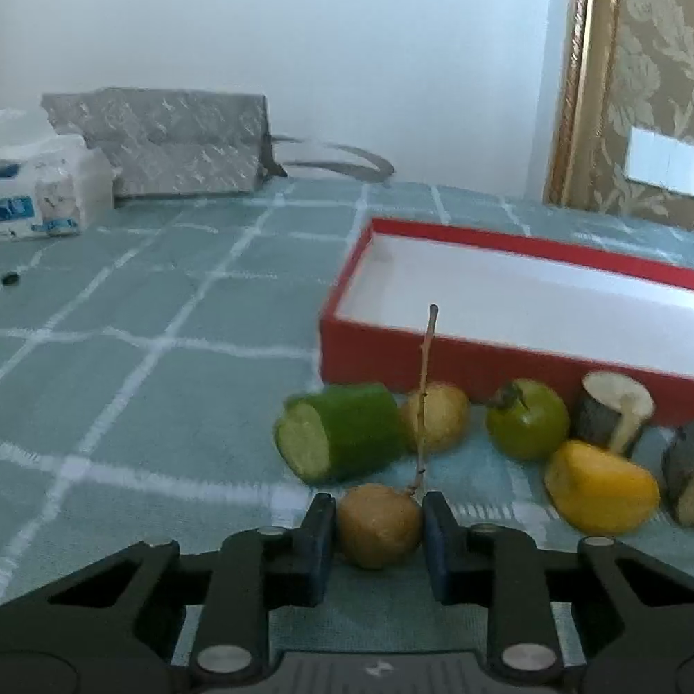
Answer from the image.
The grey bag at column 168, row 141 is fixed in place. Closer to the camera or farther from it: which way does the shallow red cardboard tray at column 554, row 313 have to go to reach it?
farther

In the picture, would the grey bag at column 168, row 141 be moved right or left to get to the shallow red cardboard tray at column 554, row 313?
right

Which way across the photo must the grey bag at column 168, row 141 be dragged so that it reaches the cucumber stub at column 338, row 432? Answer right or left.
right

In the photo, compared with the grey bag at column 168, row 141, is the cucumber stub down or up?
down

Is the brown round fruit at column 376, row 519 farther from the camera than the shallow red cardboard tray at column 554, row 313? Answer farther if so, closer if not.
closer

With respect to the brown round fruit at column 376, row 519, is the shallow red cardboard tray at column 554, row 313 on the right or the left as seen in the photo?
right

